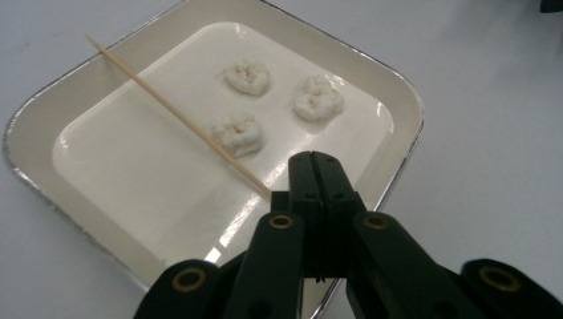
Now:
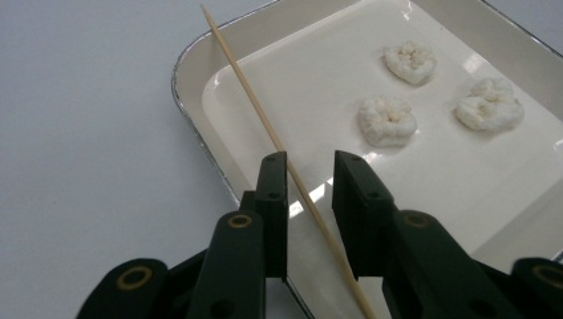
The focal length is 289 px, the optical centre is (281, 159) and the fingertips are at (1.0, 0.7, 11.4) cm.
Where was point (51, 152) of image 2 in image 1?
out of view
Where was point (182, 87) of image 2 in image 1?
[19, 154]
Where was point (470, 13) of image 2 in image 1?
[288, 27]
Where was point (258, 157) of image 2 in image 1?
[130, 202]
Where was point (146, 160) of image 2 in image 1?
out of view
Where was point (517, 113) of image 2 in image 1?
[337, 100]
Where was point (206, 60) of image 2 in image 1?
[46, 120]
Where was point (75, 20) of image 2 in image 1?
out of view
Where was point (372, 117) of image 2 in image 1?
[221, 134]
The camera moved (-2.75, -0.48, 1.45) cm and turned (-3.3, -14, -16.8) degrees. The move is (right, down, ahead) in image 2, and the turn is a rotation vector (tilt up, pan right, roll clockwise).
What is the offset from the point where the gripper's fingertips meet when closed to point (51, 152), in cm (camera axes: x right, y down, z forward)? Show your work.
Same point in image 1: out of view, so can't triangulate
Estimated depth ≈ 13.0 cm
Right of the camera ≈ -10.5 cm
Down from the camera ≈ -0.3 cm
From the fingertips = (right, down, depth) - fingertips = (-10.5, -0.3, 13.0) - (1.0, 0.7, 11.4) = (-11.5, -1.0, 1.6) cm
Between the fingers? no
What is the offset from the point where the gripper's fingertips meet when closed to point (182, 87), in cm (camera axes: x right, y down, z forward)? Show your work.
Same point in image 1: (19, 154)
Lens distortion: small
With the camera's turn undone = (19, 154) rotated by (3.3, 14, 16.8) degrees = (136, 85)
Disparity in x = 136 - 182 = -46 px
Pixels from centre = 136 - 281 = -145 px
Depth = (focal length × move right - pixels from centre × move ahead) / disparity = (289 × (-2.75) - (-145) × 1.45) / (-46) = (-794.75 - (-210.25)) / (-46) = -584.5 / (-46) = 12.7 cm
Right of the camera = (x - centre x) × depth / focal length = (182 - 281) × 12.7 / 289 = -4.4 cm
Down from the camera = (y - centre y) × depth / focal length = (87 - 159) × 12.7 / 289 = -3.2 cm
From the fingertips = (right, down, depth) - fingertips = (-4.4, -3.2, 12.7) - (1.0, 0.7, 11.4) = (-5.4, -3.9, 1.3) cm
Between the fingers? no
